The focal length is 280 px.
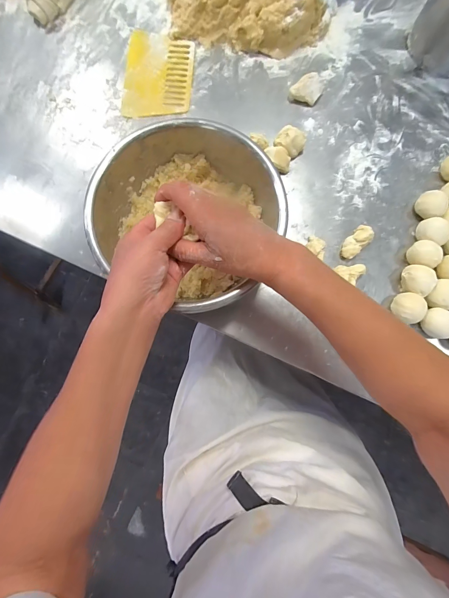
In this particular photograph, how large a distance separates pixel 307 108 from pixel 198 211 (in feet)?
1.205

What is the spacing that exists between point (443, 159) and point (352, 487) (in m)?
0.544

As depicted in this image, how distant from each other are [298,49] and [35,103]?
1.563 ft

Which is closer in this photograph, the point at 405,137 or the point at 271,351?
the point at 271,351

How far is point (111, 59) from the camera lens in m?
0.513

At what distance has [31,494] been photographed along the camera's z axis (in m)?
0.246

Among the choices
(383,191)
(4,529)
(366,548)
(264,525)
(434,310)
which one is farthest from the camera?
(383,191)

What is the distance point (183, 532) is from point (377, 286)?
0.479 meters

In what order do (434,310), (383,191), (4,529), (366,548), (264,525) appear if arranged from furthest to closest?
(383,191)
(434,310)
(264,525)
(366,548)
(4,529)

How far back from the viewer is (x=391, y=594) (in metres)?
0.195

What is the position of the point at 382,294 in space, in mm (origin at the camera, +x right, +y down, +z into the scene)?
(250, -7, 450)

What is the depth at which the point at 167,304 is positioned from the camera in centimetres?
29.3

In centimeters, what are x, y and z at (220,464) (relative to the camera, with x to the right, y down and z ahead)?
(-0.7, 26.1, 44.8)

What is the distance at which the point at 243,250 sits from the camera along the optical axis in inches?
11.50

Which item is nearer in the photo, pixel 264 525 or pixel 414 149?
pixel 264 525

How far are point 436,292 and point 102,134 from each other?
59.7cm

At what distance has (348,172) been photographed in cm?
48.1

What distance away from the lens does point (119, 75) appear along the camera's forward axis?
505 millimetres

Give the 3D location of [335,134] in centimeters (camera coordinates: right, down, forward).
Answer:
(19.1, -28.3, 48.8)

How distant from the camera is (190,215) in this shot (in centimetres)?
28.9

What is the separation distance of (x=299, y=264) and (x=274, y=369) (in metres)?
0.400

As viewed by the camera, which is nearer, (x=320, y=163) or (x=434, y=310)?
(x=434, y=310)

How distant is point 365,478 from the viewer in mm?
443
